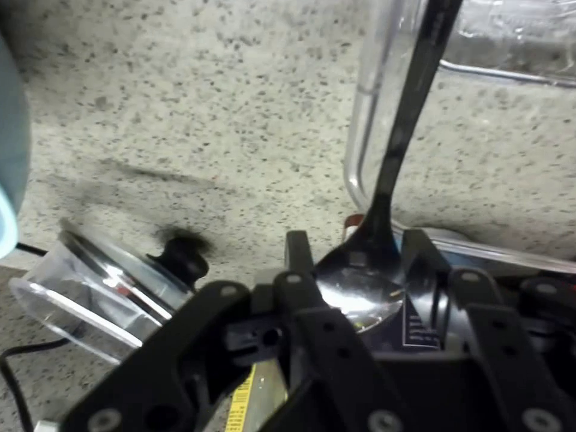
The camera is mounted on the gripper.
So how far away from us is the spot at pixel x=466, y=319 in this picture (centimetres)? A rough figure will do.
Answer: 10cm
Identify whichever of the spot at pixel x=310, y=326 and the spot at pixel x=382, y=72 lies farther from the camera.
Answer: The spot at pixel x=382, y=72
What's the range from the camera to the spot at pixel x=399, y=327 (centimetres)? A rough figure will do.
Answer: 27cm
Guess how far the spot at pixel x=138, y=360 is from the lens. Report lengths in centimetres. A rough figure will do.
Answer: 9cm
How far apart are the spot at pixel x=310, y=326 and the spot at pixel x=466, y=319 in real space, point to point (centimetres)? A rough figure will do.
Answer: 4cm
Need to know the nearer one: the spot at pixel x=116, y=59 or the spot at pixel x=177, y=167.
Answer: The spot at pixel x=116, y=59
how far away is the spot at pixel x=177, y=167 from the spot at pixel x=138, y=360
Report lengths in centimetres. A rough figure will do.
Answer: 22cm
